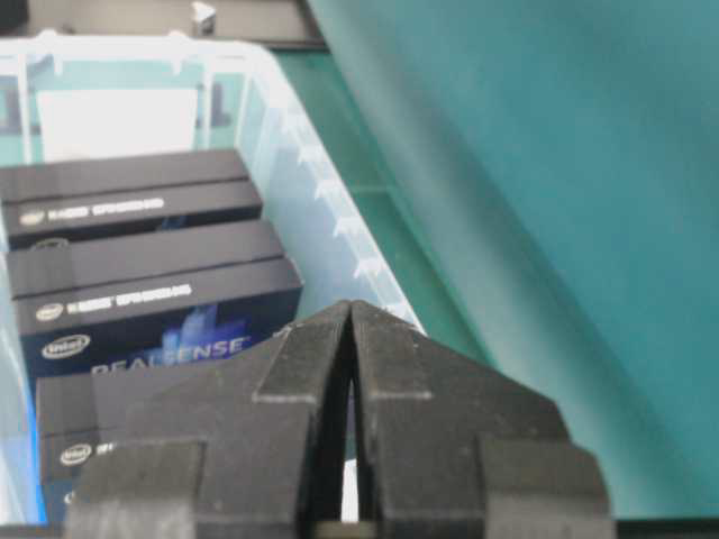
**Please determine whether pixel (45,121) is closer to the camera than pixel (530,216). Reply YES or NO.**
YES

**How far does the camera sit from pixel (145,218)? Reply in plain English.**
The camera depth at pixel (145,218) is 40.6 cm.

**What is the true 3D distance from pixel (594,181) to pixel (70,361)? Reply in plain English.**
The actual distance between pixel (594,181) and pixel (70,361) is close to 34.5 cm.

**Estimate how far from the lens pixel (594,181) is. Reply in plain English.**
The z-distance from the camera to pixel (594,181) is 49.0 cm.

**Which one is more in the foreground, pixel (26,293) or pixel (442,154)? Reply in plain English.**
In the depth comparison of pixel (26,293) and pixel (442,154), the closer one is pixel (26,293).

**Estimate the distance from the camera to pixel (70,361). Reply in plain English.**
Pixel (70,361) is at a depth of 36.2 cm.

